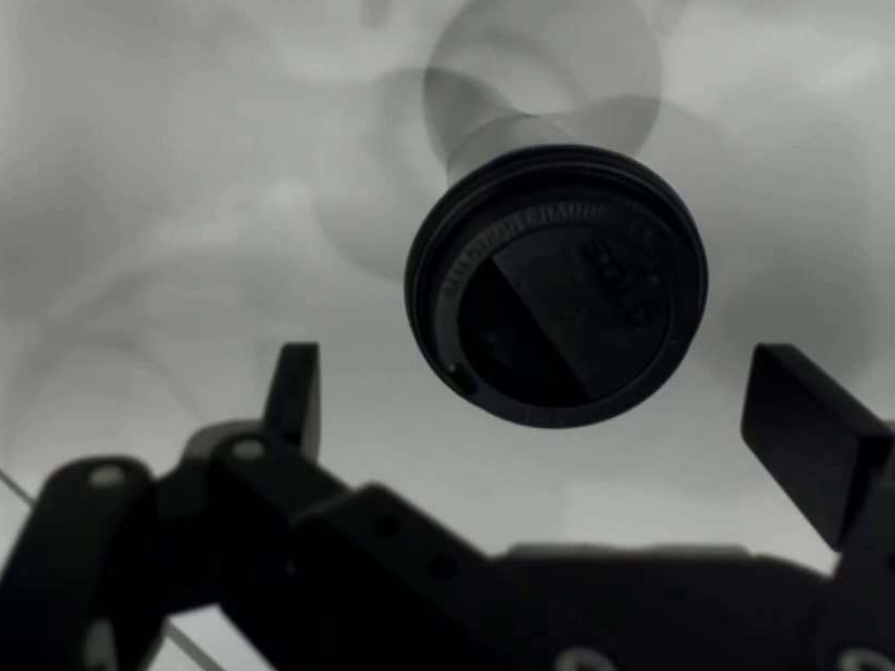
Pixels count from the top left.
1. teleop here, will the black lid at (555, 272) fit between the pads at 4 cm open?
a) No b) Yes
a
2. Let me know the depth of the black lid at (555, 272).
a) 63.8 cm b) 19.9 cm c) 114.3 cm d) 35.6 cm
b
